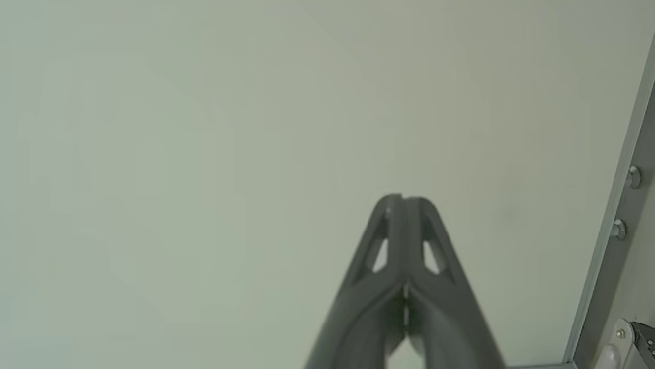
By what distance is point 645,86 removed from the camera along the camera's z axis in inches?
24.78

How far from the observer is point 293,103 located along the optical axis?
662 millimetres

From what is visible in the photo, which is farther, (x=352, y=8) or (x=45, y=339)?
(x=45, y=339)

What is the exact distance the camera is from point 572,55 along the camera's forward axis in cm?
61.4

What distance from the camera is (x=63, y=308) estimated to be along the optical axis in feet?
2.701

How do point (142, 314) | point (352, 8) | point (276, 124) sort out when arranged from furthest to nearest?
1. point (142, 314)
2. point (276, 124)
3. point (352, 8)

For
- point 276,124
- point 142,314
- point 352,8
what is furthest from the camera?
point 142,314

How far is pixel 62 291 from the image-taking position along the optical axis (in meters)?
0.806

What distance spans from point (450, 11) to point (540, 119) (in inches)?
8.13

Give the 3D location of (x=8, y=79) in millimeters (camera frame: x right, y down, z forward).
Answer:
(-395, -131, 641)

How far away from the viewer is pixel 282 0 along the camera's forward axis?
59.9 centimetres

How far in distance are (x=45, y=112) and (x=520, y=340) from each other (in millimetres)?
847

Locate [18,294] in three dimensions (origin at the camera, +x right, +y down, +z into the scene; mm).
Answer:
(-477, 170, 809)

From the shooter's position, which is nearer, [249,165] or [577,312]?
[249,165]

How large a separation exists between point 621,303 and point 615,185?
255mm

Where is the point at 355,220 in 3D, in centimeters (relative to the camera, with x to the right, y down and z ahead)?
(4.3, 5.5, 74.3)

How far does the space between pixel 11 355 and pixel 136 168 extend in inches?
17.38

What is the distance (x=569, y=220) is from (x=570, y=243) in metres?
0.049

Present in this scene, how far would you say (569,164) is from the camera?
696 mm

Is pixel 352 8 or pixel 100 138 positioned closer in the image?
pixel 352 8

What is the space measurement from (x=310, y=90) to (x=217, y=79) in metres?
0.120

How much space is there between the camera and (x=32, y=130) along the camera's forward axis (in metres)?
0.675

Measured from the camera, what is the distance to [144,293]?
0.810m
